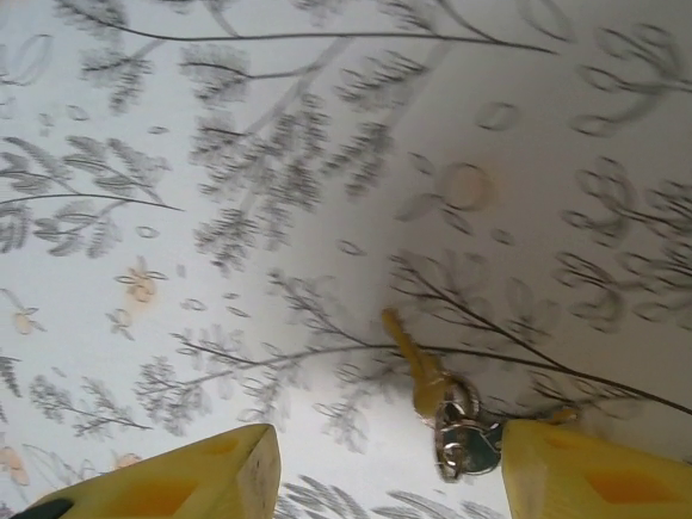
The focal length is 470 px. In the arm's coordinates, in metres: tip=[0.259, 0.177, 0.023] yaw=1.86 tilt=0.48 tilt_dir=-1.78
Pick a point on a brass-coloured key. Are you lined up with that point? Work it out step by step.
Brass-coloured key: at (411, 356)
Going straight down, the gripper lands at: (412, 414)
Gap right in the picture ≈ 0.000 m
Gap up in the picture ≈ 0.014 m
Picture right, in the arm's axes = (cos(yaw), sin(yaw)) = (cos(1.86), sin(1.86)) = (-0.285, 0.958)
Picture up, in the arm's axes = (-sin(yaw), cos(yaw)) = (-0.958, -0.285)
Move = gap right * picture right + gap up * picture up = 0.000 * (-0.285, 0.958) + 0.014 * (-0.958, -0.285) = (-0.013, -0.004) m
Target = tip + move = (0.259, 0.177) + (-0.013, -0.004) = (0.246, 0.173) m
Length of the move = sqrt((-0.013)^2 + (-0.004)^2) = 0.014 m
Lined up (within 0.02 m)? 0.014 < 0.02, so yes
